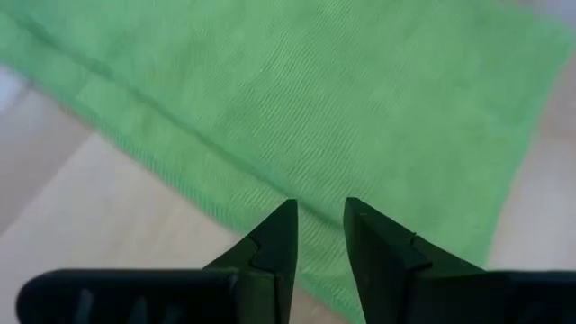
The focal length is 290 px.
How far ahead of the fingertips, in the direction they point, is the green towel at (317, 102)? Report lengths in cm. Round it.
6 cm ahead.
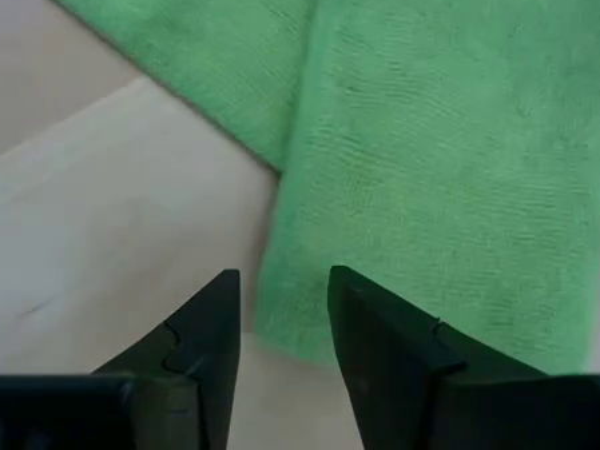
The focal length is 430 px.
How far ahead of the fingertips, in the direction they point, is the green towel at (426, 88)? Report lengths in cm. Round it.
5 cm ahead.
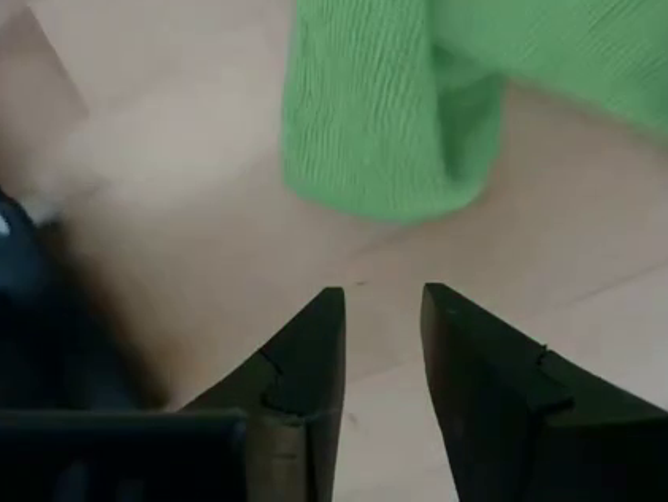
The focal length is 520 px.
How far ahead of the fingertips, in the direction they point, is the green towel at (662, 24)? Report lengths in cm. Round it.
5 cm ahead.
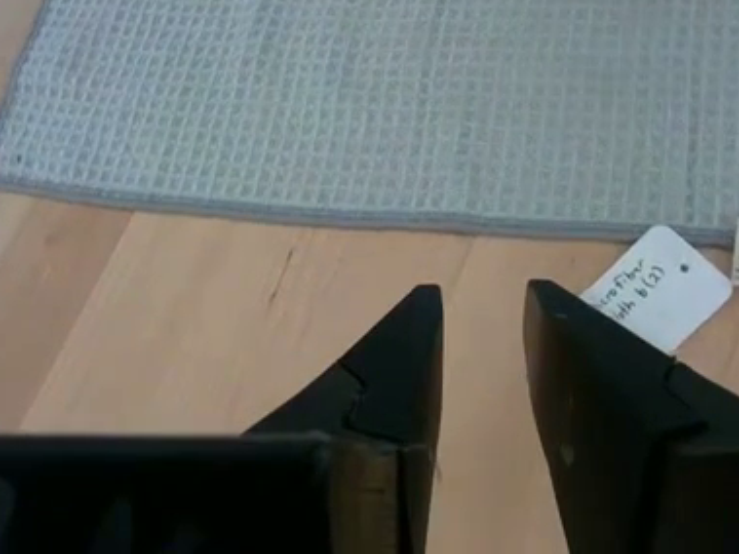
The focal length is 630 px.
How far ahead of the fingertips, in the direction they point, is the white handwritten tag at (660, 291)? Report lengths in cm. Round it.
11 cm ahead.
